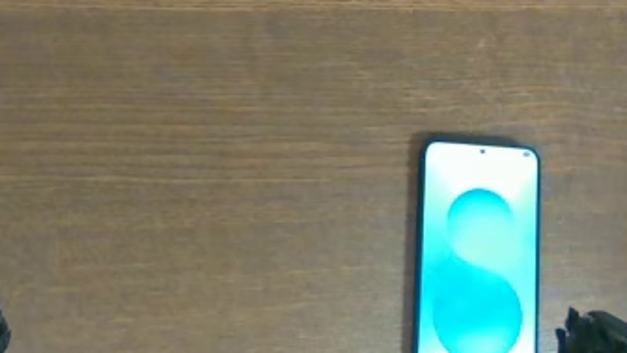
For the log: distance between point (474, 342) and point (405, 112)?
1) 25.4 cm 2) 14.3 cm 3) 45.3 cm
2
what is distance between point (77, 223) and point (269, 232)
1) 18.7 cm 2) 11.0 cm 3) 6.4 cm
2
Measure the straight-line distance from point (372, 350) to point (519, 146).
1) 32.9 cm 2) 15.7 cm
2
Report the depth value at point (519, 146).
1) 9.9 cm 2) 19.7 cm 3) 77.7 cm 4) 39.1 cm
4
Point (372, 350) is how far from the camera?
1) 8.3 cm 2) 36.8 cm 3) 77.2 cm 4) 17.5 cm
2
Estimate the distance from the camera to point (77, 223).
1) 75.0 cm 2) 34.3 cm
2
